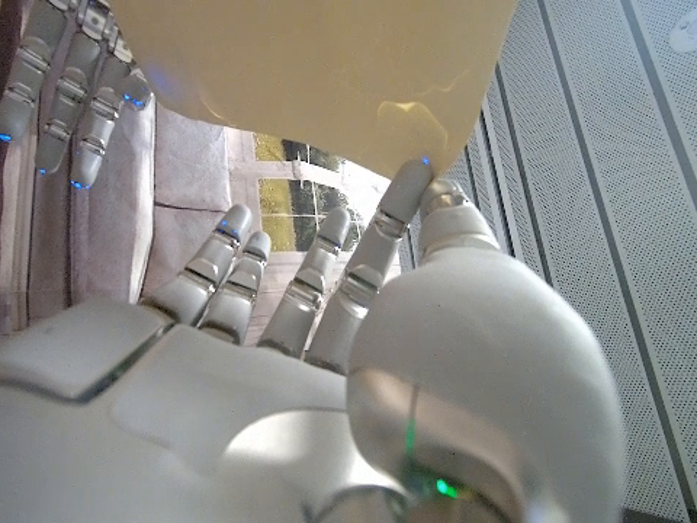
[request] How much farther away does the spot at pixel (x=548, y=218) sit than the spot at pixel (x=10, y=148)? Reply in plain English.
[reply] It's 907 millimeters deeper.
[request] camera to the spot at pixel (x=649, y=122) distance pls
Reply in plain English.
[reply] 1153 millimeters from the camera.
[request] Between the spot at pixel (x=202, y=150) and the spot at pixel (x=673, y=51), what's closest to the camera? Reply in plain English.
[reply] The spot at pixel (x=202, y=150) is closest.
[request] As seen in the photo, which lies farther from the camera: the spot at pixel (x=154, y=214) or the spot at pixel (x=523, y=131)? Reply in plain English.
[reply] That would be the spot at pixel (x=523, y=131).
